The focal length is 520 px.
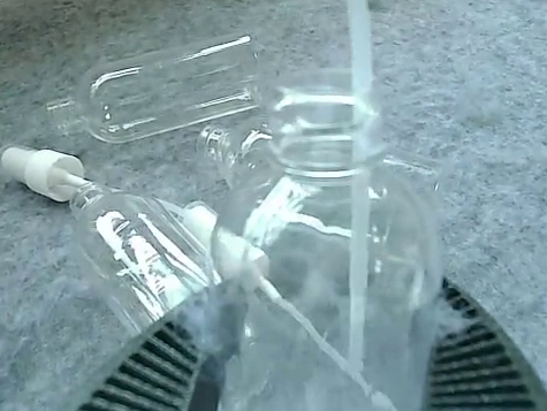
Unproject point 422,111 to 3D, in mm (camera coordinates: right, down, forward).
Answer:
(82, -52, 291)

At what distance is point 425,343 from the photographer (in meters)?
0.106

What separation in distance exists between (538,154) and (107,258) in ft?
0.704

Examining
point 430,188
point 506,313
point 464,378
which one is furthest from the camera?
point 430,188

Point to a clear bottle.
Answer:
(339, 237)

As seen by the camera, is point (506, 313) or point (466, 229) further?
point (466, 229)

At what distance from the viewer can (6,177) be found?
0.269 m

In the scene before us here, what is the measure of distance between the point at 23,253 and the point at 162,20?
0.686ft

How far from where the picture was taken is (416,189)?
0.251 metres

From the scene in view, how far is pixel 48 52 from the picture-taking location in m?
0.349

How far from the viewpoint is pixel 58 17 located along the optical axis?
0.379 metres

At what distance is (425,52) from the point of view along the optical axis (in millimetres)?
330

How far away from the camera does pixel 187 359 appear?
104 mm

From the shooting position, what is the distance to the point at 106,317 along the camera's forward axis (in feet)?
0.691

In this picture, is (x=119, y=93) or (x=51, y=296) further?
(x=119, y=93)

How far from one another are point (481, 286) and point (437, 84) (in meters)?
0.139

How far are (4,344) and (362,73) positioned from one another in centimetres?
23.6

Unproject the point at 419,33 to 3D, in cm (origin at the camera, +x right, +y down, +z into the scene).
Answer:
(9.6, -11.2, 34.5)
